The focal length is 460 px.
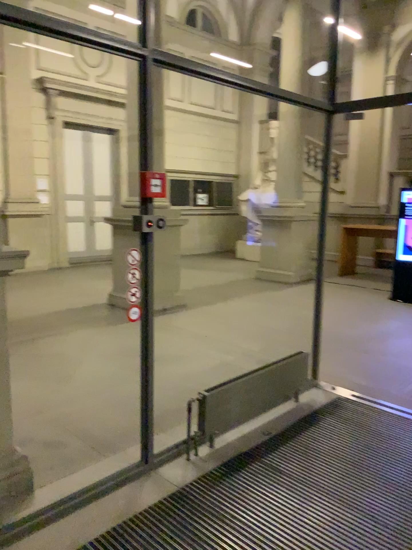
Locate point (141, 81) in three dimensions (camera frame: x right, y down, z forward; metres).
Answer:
(-0.33, -0.98, 2.39)

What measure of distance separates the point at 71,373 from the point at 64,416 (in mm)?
874

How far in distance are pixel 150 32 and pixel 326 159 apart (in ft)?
6.22

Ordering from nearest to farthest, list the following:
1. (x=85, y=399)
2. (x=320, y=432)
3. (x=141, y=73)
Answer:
(x=141, y=73)
(x=320, y=432)
(x=85, y=399)

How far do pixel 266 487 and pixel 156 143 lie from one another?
1997 millimetres

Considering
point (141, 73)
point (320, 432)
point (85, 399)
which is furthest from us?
point (85, 399)

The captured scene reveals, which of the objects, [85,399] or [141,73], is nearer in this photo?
[141,73]

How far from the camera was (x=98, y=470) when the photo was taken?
2.61 metres

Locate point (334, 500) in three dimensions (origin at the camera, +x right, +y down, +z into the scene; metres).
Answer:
(0.69, 1.24, 2.44)

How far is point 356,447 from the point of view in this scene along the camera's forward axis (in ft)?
9.82

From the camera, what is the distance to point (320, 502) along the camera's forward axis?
2420 millimetres

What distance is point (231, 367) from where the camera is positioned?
4.56m

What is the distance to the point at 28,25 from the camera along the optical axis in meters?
1.94

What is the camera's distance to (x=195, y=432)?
9.27 feet

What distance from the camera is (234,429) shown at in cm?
310

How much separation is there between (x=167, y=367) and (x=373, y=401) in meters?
1.83

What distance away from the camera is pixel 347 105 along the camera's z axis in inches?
142

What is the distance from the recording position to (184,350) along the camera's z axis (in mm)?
4770

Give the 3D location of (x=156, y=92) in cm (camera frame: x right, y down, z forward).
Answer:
(-26, -94, 244)

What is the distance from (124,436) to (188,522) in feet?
3.05

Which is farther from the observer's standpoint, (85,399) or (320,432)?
(85,399)

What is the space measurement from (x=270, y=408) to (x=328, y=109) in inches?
93.3
